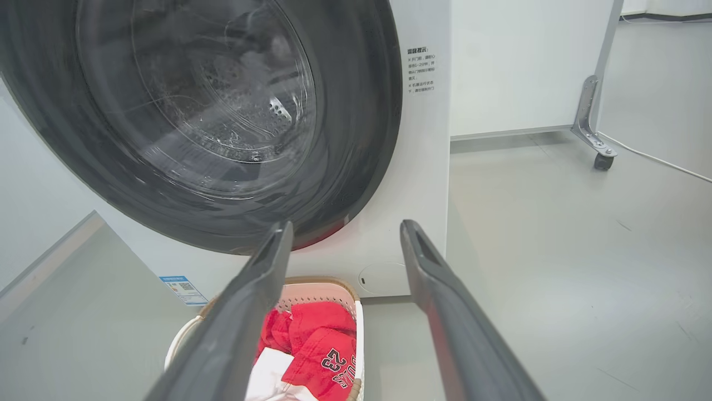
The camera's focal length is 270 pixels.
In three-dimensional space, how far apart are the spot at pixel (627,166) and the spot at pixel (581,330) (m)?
That's roughly 0.655 metres.
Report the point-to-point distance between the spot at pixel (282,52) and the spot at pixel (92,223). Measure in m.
roughly 1.250 metres
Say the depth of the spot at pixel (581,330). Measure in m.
Roughly 0.479 metres.
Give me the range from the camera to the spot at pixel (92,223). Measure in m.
The spot at pixel (92,223) sits about 1.073 metres away.
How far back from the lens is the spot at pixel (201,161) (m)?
Looks like 0.423 metres.
